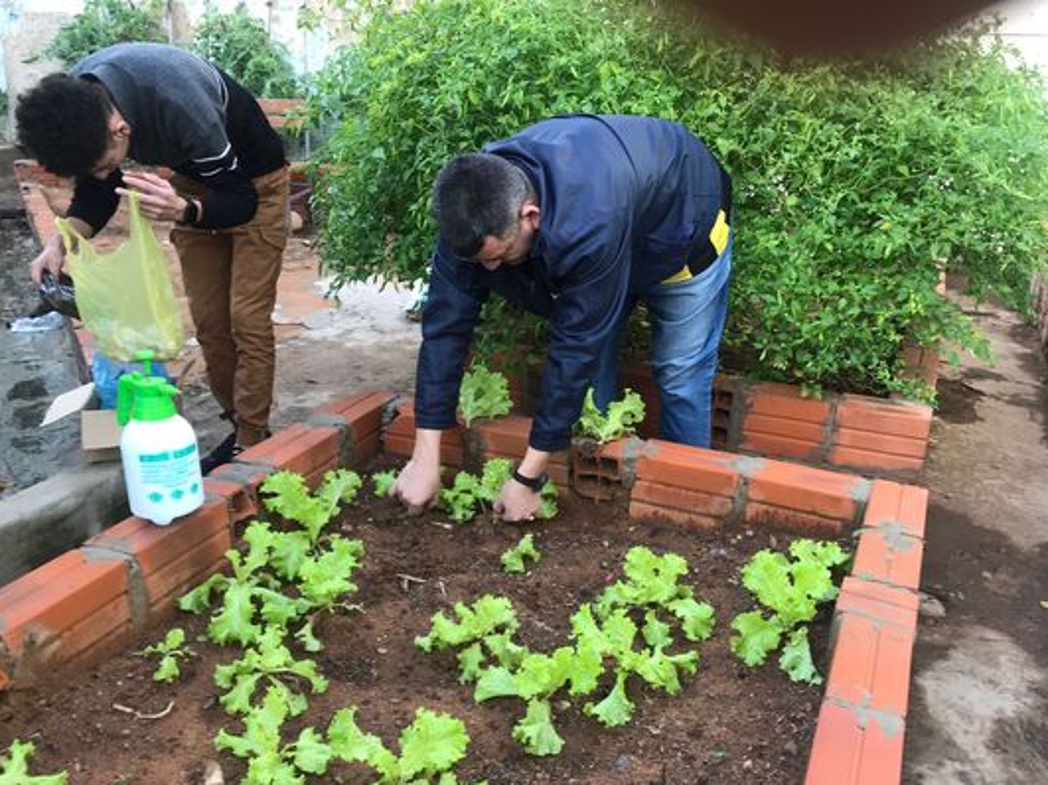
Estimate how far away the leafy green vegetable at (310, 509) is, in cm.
291.6
